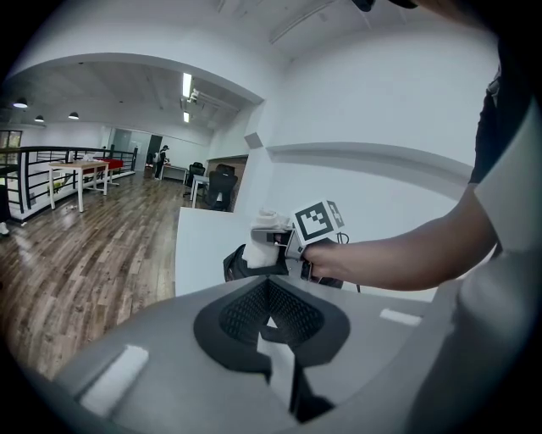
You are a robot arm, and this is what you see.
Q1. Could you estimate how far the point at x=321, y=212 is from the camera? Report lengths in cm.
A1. 20.1cm

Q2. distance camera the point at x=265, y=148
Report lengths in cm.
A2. 155.5cm

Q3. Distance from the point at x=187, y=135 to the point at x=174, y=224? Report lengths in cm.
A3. 463.2cm

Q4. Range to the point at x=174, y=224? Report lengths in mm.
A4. 1899mm

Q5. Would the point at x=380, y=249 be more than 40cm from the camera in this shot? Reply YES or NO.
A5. NO

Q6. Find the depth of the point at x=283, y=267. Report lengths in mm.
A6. 336mm

